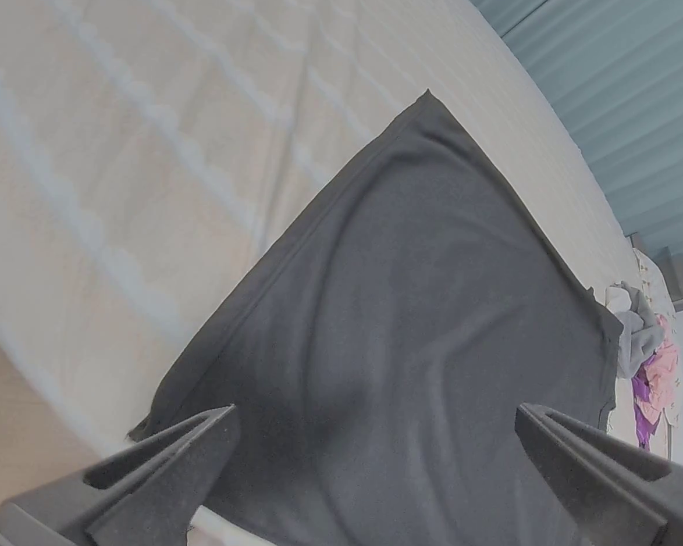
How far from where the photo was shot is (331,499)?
0.507 ft

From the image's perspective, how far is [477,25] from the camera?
0.753 metres

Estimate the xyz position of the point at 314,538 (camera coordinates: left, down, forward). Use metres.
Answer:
(0.020, 0.155, 0.145)

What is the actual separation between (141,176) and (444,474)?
28.7 cm

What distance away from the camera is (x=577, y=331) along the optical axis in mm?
393

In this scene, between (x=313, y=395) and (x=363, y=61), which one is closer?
(x=313, y=395)

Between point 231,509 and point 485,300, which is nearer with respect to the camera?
point 231,509

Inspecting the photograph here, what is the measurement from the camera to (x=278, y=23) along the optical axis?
0.829 ft

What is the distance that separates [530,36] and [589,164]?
706 mm

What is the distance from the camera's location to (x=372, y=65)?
0.312 m

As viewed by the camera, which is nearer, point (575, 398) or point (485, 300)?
point (485, 300)

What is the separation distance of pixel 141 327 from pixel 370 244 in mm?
156

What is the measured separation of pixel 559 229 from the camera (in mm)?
481

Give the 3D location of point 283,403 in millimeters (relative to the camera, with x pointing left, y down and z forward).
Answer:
(32, 71, 159)

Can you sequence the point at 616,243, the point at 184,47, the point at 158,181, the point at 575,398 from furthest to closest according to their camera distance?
the point at 616,243 → the point at 575,398 → the point at 184,47 → the point at 158,181

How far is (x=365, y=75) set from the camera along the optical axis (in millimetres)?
297

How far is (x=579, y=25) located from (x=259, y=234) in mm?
1634

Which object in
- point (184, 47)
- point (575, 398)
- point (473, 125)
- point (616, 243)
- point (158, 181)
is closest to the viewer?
point (158, 181)

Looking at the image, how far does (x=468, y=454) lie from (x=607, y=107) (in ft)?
5.390

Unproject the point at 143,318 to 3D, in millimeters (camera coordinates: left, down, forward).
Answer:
(102, 23, 143)

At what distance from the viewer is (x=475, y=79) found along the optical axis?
49.5cm

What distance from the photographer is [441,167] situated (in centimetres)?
30.7

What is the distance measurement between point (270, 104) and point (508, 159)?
40.2 centimetres
